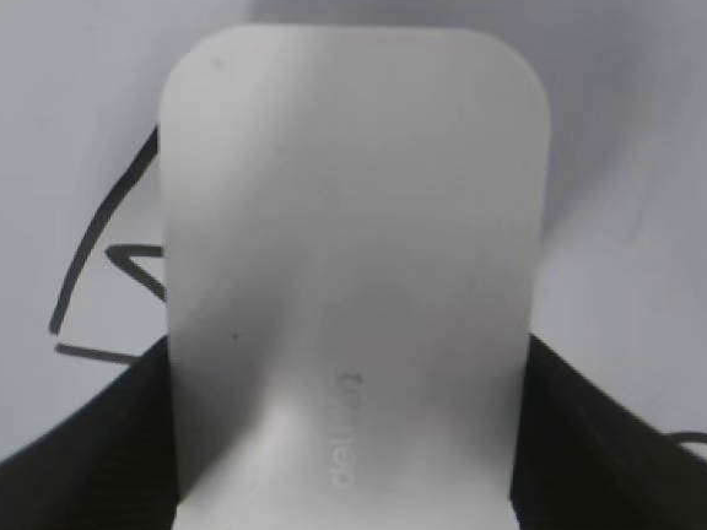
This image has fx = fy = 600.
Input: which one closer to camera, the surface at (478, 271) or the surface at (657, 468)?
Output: The surface at (657, 468) is nearer the lens.
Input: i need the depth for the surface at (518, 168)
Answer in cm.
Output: Somewhere near 9.3 centimeters.
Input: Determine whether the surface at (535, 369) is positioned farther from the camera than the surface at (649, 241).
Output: no
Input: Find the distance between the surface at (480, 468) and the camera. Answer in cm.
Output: 10.6 centimeters.
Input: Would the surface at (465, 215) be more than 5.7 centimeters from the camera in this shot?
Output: yes
